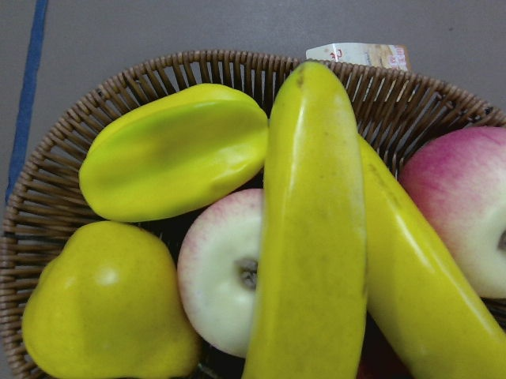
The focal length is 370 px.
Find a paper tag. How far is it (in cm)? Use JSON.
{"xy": [369, 54], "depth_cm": 24.8}
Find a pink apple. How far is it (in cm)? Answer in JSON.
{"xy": [220, 248], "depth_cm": 15.9}
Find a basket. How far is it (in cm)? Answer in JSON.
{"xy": [403, 108], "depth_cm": 21.6}
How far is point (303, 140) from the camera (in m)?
0.132
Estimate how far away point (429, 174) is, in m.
0.171
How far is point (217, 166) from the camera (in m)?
0.177
